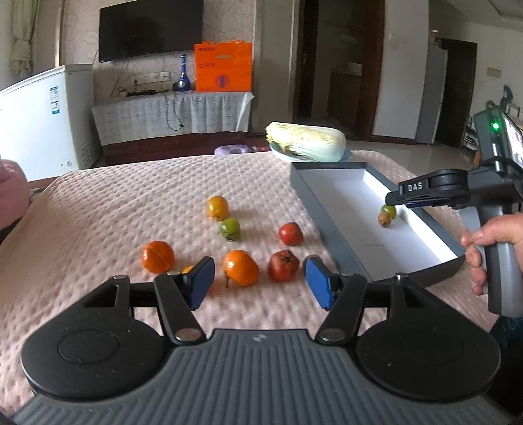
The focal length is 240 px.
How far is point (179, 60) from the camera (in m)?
1.734
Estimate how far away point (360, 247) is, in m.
0.310
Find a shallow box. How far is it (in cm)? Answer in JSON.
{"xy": [342, 196], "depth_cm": 42.9}
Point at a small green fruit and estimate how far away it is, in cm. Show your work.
Location: (229, 228)
Endpoints: (229, 217), (229, 240)
Size in pixels = 240 - 217 = 23 px
True size ~ 3.0 cm
Distance = focal length * true size / size in pixels = 240 * 3.0 / 23 = 31.3 cm
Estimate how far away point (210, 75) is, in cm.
154.6
